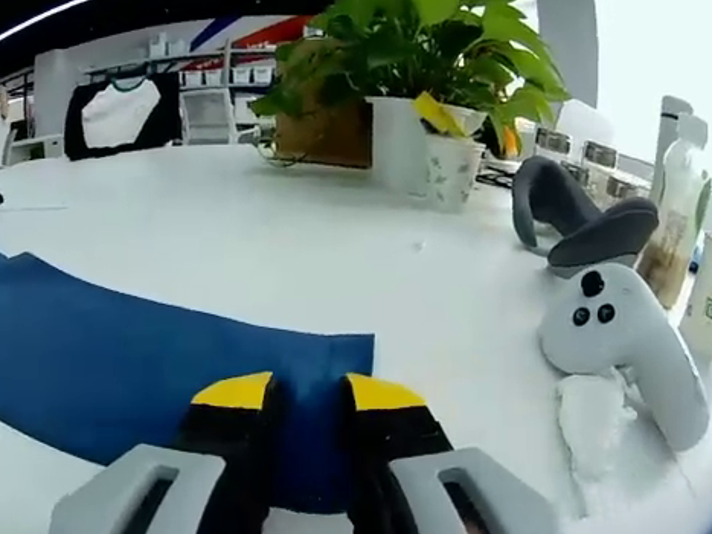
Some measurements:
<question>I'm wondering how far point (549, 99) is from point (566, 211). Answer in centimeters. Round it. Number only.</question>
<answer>24</answer>
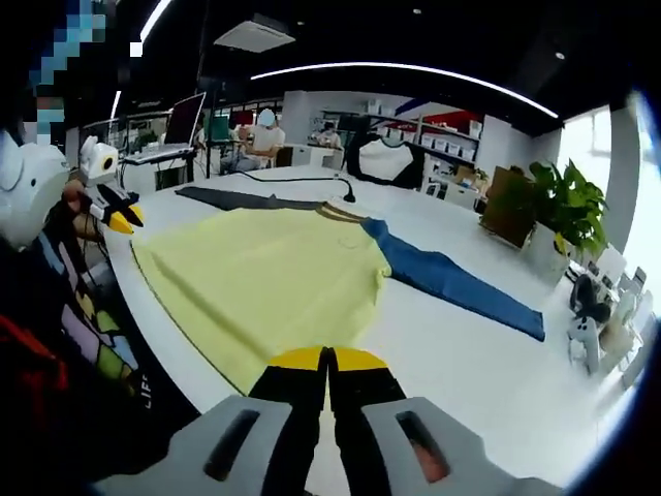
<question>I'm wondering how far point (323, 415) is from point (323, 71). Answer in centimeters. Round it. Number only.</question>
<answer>619</answer>
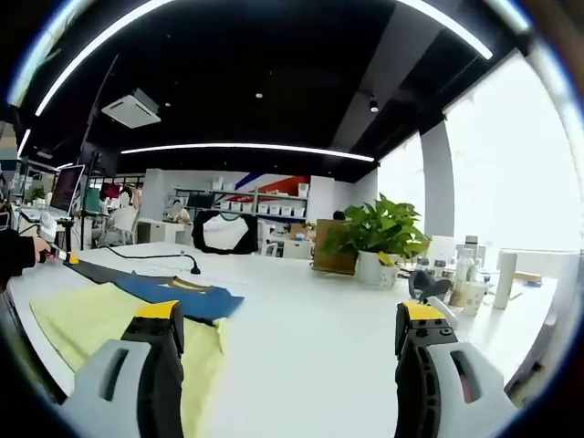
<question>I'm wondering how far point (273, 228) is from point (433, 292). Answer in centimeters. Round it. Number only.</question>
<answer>309</answer>
